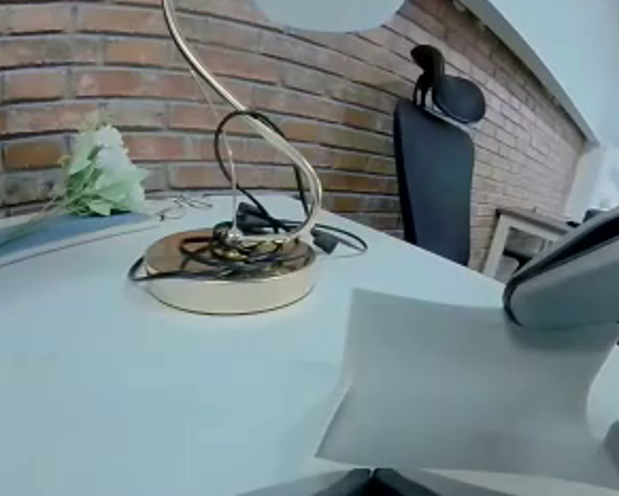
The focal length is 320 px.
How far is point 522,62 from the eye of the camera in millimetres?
1220

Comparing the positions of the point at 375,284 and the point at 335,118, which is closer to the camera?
the point at 375,284

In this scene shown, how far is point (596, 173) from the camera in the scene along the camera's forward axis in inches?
81.41

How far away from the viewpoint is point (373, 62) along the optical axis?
33.16 inches

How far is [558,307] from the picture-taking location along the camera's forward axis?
0.106m

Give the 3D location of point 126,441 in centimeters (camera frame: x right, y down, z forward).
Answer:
(-8.6, 8.1, 12.1)

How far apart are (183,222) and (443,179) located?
68.2 centimetres

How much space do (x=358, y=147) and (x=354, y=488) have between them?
911mm

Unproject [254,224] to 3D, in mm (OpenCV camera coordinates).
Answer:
(-51, -22, 306)

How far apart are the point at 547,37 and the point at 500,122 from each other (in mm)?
436

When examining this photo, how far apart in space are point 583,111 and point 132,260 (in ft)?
7.906

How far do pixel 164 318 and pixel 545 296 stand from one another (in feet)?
0.767

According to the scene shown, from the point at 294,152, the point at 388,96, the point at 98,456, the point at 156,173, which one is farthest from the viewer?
the point at 388,96

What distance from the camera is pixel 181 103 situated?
0.634m

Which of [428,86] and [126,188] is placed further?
[428,86]

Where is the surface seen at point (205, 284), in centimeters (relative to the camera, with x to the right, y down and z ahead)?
(-7.3, 2.3, 22.3)

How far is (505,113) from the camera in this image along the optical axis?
1278 mm

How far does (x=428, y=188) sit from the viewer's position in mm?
787

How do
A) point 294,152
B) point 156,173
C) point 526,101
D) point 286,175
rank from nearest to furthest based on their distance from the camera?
1. point 294,152
2. point 156,173
3. point 286,175
4. point 526,101

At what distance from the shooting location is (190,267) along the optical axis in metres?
0.238

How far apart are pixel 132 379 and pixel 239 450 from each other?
7.7cm

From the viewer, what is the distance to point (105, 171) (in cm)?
41.4
